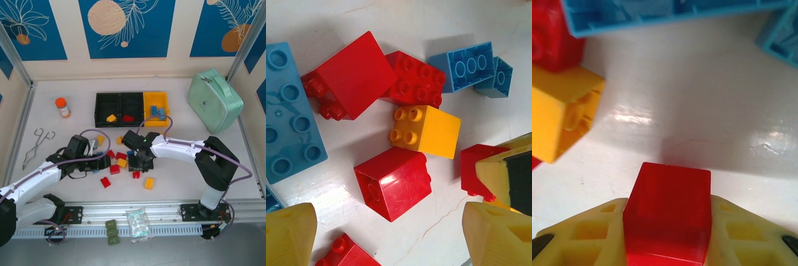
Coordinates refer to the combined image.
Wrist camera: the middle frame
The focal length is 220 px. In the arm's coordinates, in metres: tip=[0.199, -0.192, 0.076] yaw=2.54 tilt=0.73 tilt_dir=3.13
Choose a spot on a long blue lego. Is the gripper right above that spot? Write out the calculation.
Long blue lego: at (269, 107)
Spot straight below the gripper: (332, 181)
Offset right in the image ≈ -0.039 m
Offset up in the image ≈ 0.046 m
Image right, in the arm's axes = (cos(yaw), sin(yaw)) = (cos(2.54), sin(2.54)) = (-0.824, 0.566)
Image up, in the arm's axes = (-sin(yaw), cos(yaw)) = (-0.566, -0.824)
Move = offset right × image right + offset up × image up = -0.039 × (-0.824, 0.566) + 0.046 × (-0.566, -0.824) = (0.006, -0.060) m
New position = tip + move = (0.199, -0.192) + (0.006, -0.060) = (0.205, -0.252) m
Length of the move = √(0.006² + (-0.060)²) = 0.060 m
Lined up (within 0.02 m)? 0.060 ≥ 0.02, so no
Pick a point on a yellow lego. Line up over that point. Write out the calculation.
Yellow lego: at (427, 131)
Spot straight below the gripper: (332, 181)
Offset right in the image ≈ 0.053 m
Offset up in the image ≈ 0.032 m
Image right, in the arm's axes = (cos(yaw), sin(yaw)) = (cos(2.54), sin(2.54)) = (-0.824, 0.566)
Image up, in the arm's axes = (-sin(yaw), cos(yaw)) = (-0.566, -0.824)
Move = offset right × image right + offset up × image up = 0.053 × (-0.824, 0.566) + 0.032 × (-0.566, -0.824) = (-0.062, 0.004) m
New position = tip + move = (0.199, -0.192) + (-0.062, 0.004) = (0.137, -0.188) m
Length of the move = √((-0.062)² + 0.004²) = 0.062 m
Lined up before moving (within 0.02 m)? 0.062 ≥ 0.02, so no
